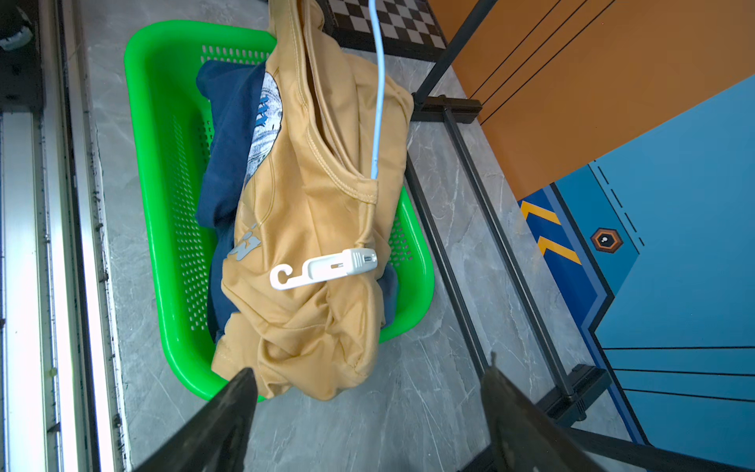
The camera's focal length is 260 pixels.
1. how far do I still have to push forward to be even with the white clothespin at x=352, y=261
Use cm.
Roughly 7.3 cm
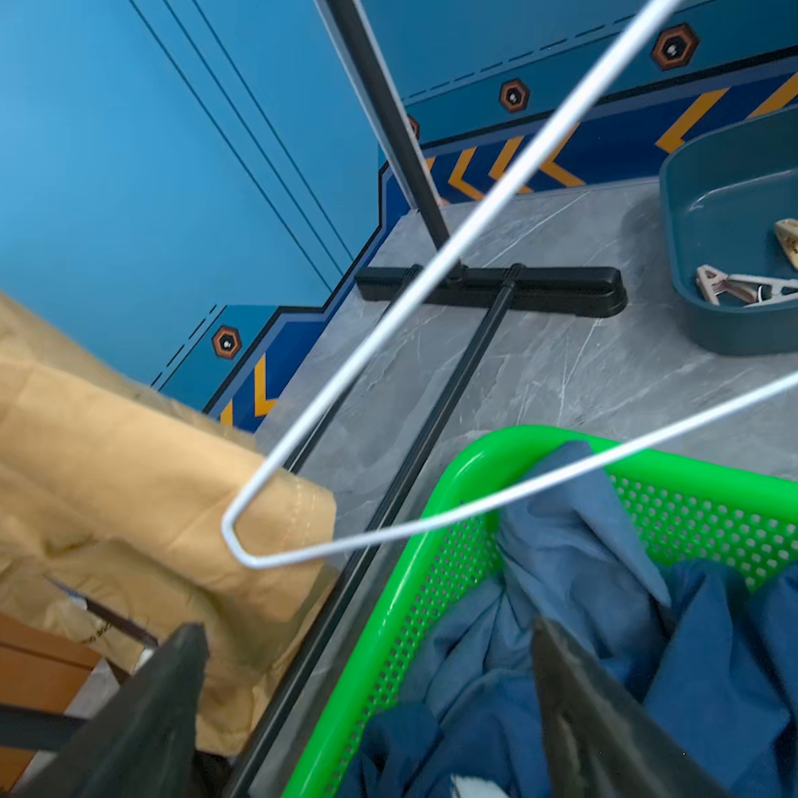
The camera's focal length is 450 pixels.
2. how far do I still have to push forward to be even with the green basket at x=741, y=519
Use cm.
Roughly 13.0 cm
